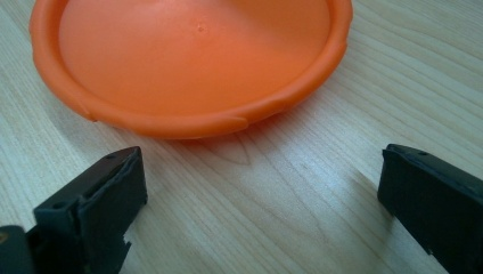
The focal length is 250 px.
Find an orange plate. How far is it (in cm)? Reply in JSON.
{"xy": [194, 63], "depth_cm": 10.8}
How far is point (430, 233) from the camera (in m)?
0.066
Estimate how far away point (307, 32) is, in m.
0.119
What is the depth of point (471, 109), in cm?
11.6
